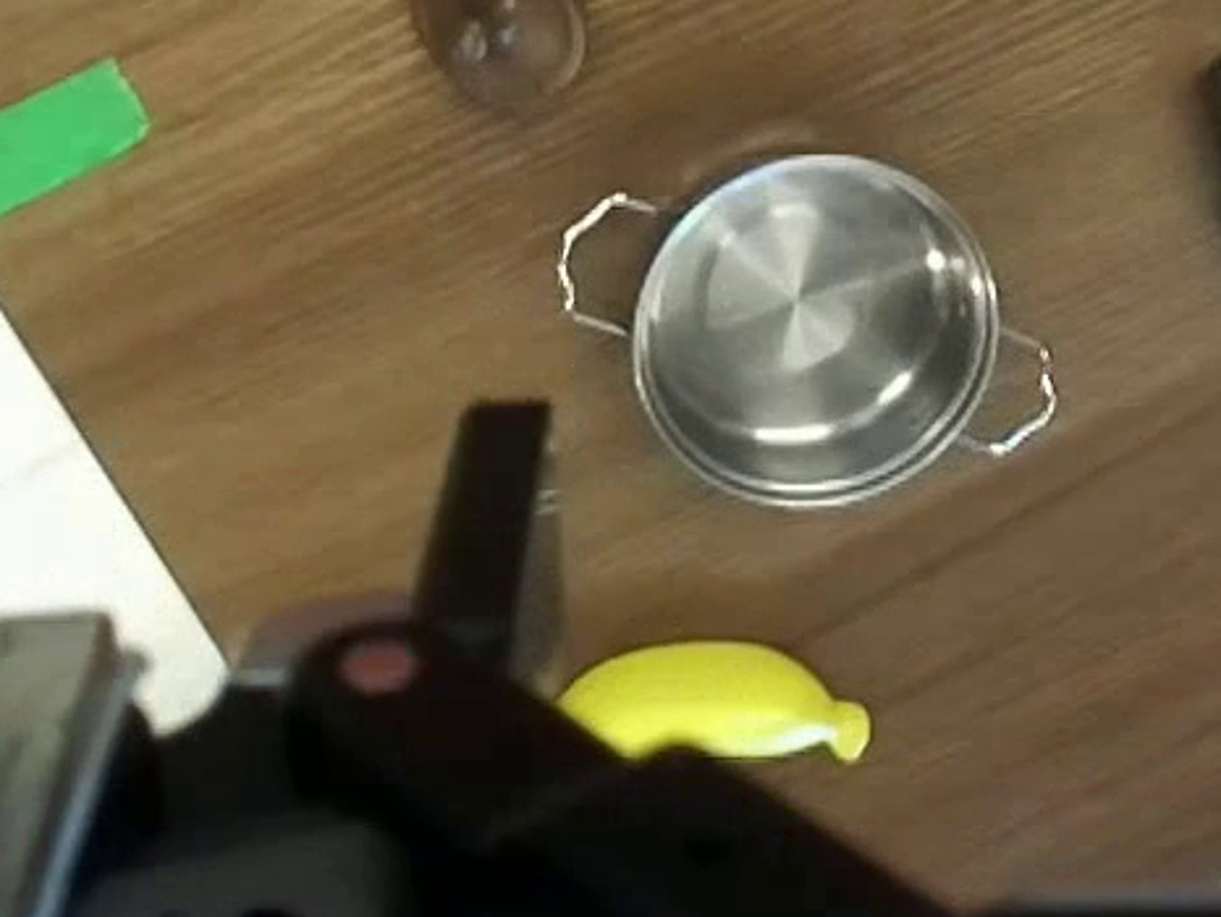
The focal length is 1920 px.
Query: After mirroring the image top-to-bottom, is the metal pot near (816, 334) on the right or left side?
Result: Right.
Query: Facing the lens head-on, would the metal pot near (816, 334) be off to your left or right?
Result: Left.
